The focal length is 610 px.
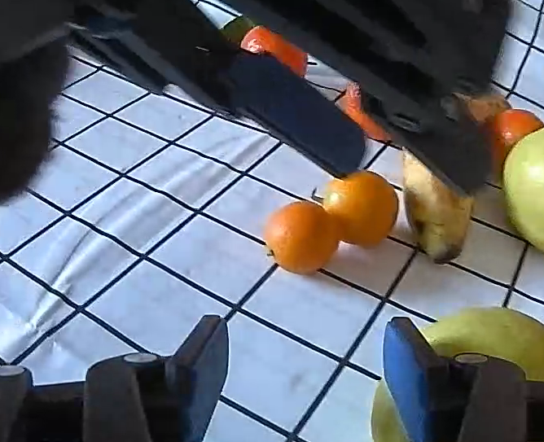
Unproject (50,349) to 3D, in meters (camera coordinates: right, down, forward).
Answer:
(-0.082, 0.048, 0.211)

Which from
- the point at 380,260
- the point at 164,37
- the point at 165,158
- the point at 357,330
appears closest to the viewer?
the point at 164,37

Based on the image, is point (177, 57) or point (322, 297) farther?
point (322, 297)

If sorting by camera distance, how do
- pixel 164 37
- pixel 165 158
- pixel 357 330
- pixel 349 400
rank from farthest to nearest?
pixel 165 158
pixel 357 330
pixel 349 400
pixel 164 37

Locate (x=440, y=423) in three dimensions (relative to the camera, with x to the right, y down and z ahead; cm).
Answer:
(2.7, 3.4, 9.4)

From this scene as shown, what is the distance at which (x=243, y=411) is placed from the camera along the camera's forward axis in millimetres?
201

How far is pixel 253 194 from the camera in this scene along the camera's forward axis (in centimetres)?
29.7

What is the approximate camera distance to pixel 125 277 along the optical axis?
244 mm

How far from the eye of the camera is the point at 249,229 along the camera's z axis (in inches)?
10.86

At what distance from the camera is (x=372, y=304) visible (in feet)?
0.805

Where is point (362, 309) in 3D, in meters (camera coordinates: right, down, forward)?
(0.036, 0.036, 0.243)

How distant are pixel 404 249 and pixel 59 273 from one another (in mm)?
152

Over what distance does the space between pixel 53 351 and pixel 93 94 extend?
19.7cm

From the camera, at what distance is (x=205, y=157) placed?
31.7 cm

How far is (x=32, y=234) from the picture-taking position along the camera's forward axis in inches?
10.17

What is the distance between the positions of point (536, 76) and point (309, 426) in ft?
0.999

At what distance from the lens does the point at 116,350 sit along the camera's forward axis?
0.215 meters

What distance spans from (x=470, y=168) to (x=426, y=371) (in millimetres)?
61

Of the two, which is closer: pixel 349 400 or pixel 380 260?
pixel 349 400

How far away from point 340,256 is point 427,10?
19.4 centimetres

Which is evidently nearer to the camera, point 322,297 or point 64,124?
point 322,297

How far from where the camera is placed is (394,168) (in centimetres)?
32.4

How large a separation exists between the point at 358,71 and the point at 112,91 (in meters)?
0.283
